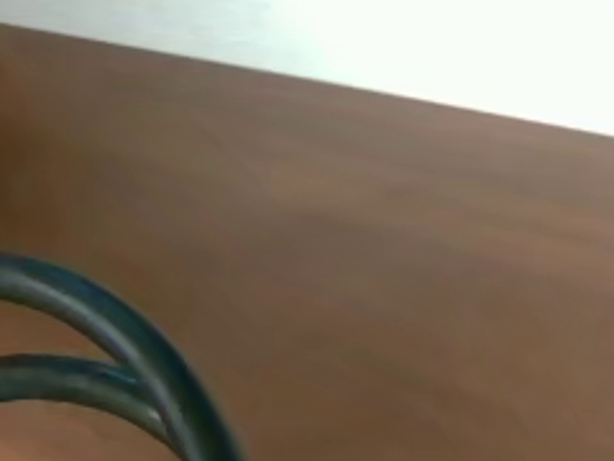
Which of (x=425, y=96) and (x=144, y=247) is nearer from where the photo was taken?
(x=144, y=247)

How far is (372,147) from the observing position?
27.29 inches

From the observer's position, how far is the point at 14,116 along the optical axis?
87.2cm

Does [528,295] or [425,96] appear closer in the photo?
[528,295]

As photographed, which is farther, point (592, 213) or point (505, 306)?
point (592, 213)

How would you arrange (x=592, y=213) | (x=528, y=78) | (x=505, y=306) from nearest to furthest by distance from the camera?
(x=505, y=306)
(x=592, y=213)
(x=528, y=78)

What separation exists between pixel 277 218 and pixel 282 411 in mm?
182

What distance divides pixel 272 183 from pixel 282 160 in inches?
1.17

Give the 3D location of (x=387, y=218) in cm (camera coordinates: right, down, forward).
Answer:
(5.9, -0.8, 62.6)

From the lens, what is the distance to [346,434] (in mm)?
498

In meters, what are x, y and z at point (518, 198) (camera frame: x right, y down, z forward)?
(0.152, -0.023, 0.612)

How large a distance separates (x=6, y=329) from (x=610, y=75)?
1.595 ft

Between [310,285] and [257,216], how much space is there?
3.73 inches

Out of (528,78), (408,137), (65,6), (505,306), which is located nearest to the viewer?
(505,306)

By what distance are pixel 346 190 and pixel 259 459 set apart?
0.244 meters

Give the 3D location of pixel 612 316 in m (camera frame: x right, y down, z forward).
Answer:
(0.187, 0.053, 0.520)

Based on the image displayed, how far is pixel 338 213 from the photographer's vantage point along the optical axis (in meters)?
0.644

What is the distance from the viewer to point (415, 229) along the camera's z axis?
2.012ft

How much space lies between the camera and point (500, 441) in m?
0.472

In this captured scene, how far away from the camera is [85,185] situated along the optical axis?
0.746 meters

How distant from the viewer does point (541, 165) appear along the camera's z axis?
0.632 metres

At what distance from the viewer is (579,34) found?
1.961ft

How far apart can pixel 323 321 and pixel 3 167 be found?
408 mm
